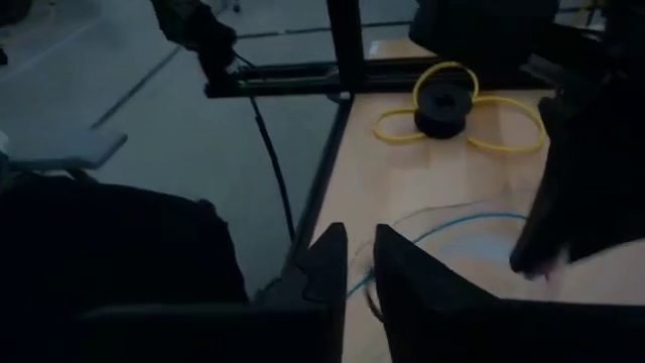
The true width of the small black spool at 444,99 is 57mm.
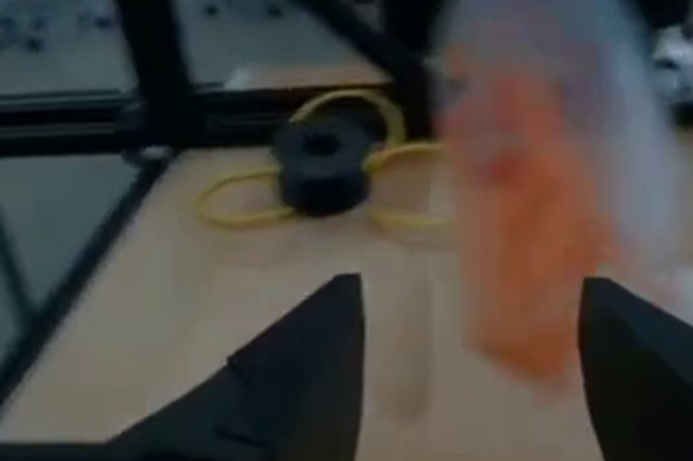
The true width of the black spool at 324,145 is 52mm.
